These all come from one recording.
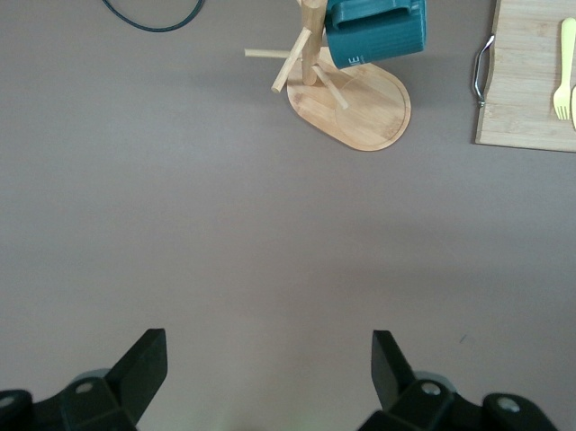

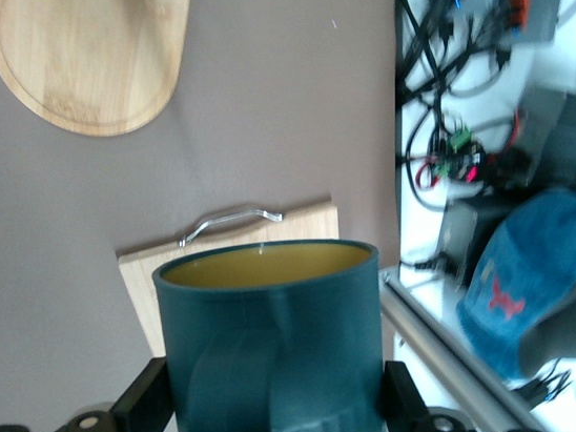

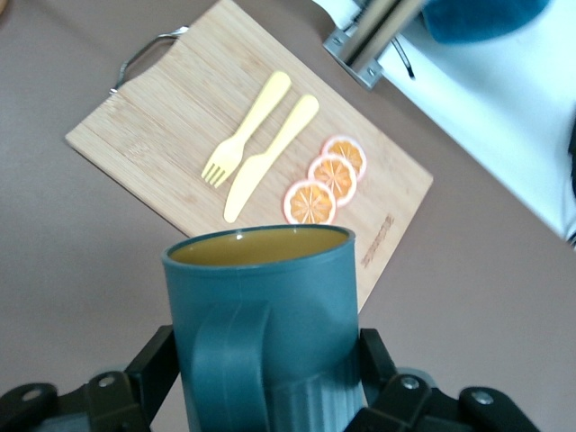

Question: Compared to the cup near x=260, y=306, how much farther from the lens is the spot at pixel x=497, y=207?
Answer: About 0.375 m

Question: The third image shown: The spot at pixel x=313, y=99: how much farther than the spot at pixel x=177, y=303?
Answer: About 0.269 m

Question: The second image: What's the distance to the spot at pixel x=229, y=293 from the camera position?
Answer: About 0.109 m

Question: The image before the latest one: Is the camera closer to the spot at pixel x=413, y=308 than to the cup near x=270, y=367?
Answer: No

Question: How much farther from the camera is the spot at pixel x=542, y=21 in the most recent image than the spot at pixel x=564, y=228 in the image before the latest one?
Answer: 0.184 m

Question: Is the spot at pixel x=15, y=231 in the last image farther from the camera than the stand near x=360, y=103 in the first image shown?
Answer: No

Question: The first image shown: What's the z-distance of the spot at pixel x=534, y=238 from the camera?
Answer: About 0.624 m

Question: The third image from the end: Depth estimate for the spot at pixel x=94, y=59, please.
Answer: About 0.603 m

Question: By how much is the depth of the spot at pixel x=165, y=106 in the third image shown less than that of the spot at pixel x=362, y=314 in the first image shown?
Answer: 0.306 m

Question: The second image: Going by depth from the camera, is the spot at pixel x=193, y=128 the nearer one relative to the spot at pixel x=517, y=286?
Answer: Yes

